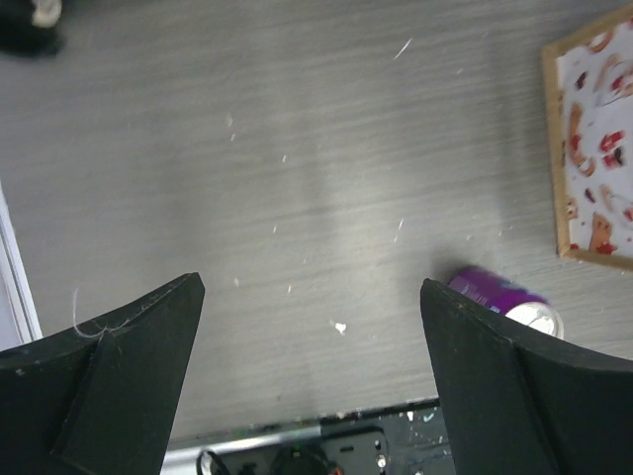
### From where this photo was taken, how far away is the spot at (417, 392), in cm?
43.2

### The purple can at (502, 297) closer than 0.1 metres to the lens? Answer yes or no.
No

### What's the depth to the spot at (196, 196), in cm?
40.0

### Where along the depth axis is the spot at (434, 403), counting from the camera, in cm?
43.4

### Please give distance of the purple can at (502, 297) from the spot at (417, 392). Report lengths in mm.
176

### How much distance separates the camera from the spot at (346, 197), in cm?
40.2

